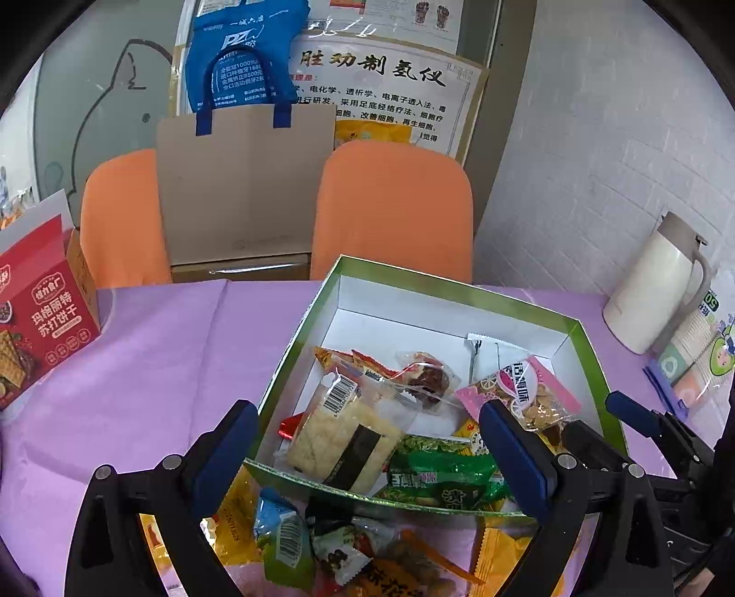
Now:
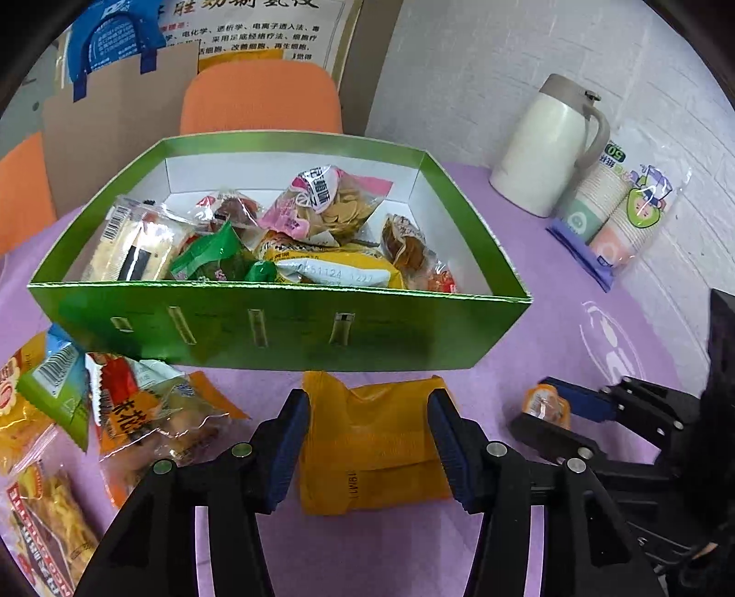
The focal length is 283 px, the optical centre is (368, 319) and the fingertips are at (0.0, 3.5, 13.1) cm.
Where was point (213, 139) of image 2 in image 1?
[390, 272]
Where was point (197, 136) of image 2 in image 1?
[373, 264]
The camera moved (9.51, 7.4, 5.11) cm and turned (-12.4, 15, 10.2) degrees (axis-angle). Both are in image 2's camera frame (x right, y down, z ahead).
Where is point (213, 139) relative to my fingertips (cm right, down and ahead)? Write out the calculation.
Match in image 1: (390, 272)
Lens distortion: too large to triangulate
Estimated depth ≈ 19.5 cm
Right of the camera ≈ -14.5 cm
Down from the camera ≈ -16.8 cm
From the fingertips = (right, down, depth) - fingertips = (-14.5, -16.8, 19.5) - (0.0, 3.5, 13.1) = (-14.5, -20.3, 6.4) cm
Between the fingers? no
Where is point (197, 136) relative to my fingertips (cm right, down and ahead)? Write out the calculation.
Match in image 1: (373, 264)
Lens distortion: too large to triangulate
Estimated depth ≈ 18.7 cm
Right of the camera ≈ -16.0 cm
Down from the camera ≈ -17.1 cm
From the fingertips = (right, down, depth) - fingertips = (-16.0, -17.1, 18.7) - (0.0, 3.5, 13.1) = (-16.0, -20.6, 5.6) cm
Between the fingers? no
